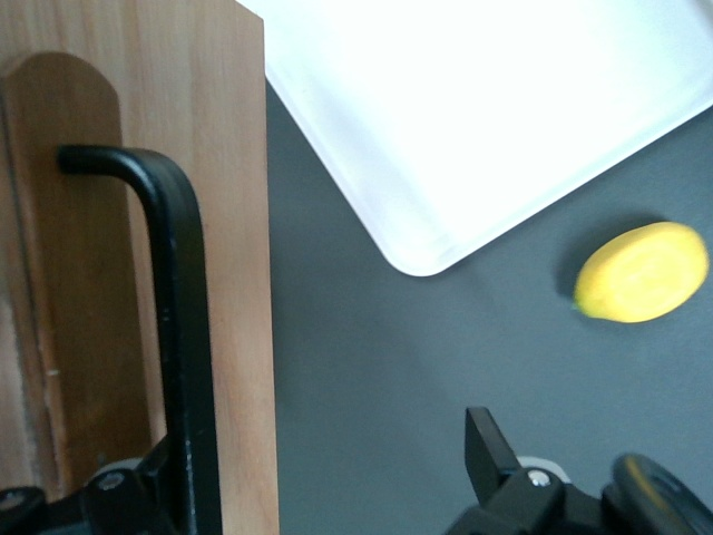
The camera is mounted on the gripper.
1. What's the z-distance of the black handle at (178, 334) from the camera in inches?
Looks like 4.0 inches.
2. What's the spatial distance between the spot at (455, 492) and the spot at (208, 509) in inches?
Estimated: 13.4 inches.
